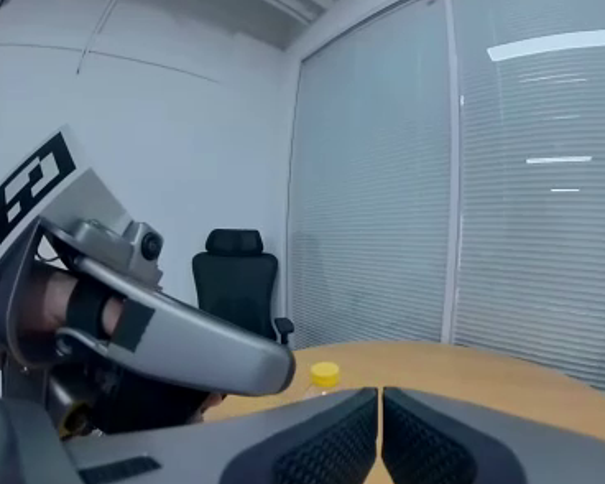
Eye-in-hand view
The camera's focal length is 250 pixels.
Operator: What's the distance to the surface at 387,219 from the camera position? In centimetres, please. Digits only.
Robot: 103.9
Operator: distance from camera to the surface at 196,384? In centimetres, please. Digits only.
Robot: 10.4
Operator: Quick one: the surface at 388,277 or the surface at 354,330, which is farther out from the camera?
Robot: surface at 354,330
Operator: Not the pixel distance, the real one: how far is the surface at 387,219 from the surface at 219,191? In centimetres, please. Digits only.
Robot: 118.2
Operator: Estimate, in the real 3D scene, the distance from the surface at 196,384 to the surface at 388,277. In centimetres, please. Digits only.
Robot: 101.1
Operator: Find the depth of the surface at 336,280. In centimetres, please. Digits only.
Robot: 129.8
